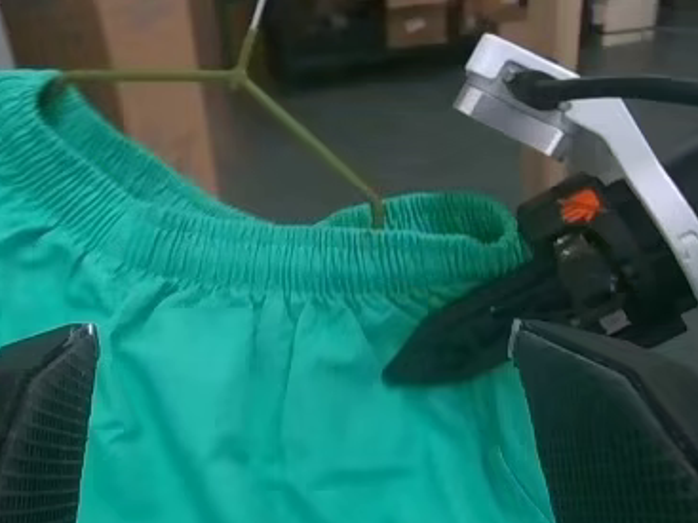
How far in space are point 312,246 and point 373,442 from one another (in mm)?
72

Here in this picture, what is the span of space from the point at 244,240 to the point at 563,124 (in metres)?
0.115

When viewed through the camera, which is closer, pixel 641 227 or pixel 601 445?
pixel 601 445

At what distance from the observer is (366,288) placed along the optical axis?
26.9cm

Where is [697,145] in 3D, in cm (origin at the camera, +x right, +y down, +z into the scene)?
(11.8, -4.0, 27.6)

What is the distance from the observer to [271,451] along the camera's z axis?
0.842 ft

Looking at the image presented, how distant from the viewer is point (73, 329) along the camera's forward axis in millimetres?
94

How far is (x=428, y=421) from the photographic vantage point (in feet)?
0.895

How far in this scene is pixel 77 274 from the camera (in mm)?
247

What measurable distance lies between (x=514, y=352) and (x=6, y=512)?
0.076 metres

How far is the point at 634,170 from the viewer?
252 millimetres

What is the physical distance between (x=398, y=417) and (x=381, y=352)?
0.081 feet

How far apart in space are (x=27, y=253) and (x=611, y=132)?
0.646 ft

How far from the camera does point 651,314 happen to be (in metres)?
0.254

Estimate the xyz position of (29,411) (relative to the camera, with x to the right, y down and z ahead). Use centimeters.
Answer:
(-3.2, 1.5, 7.3)

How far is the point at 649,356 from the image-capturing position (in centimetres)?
8.8

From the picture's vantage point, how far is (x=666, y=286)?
250 mm

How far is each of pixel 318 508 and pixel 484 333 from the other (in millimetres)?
81

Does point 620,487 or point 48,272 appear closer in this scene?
point 620,487

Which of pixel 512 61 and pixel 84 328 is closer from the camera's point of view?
pixel 84 328

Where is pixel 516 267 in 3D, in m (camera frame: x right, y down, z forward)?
(0.057, 0.002, 0.269)
